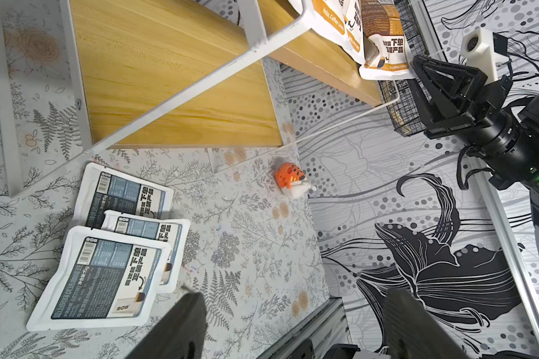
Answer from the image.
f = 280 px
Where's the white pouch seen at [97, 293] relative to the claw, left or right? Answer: left
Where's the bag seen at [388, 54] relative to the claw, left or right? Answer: right
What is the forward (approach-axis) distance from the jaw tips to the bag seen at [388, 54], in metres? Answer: 0.282
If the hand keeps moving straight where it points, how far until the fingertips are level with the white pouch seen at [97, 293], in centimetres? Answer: 14.8
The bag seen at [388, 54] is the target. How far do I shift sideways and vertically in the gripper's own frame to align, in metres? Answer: 0.118 right, then 0.031 up
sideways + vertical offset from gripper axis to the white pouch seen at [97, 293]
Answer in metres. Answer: 0.222 left, then 0.195 down
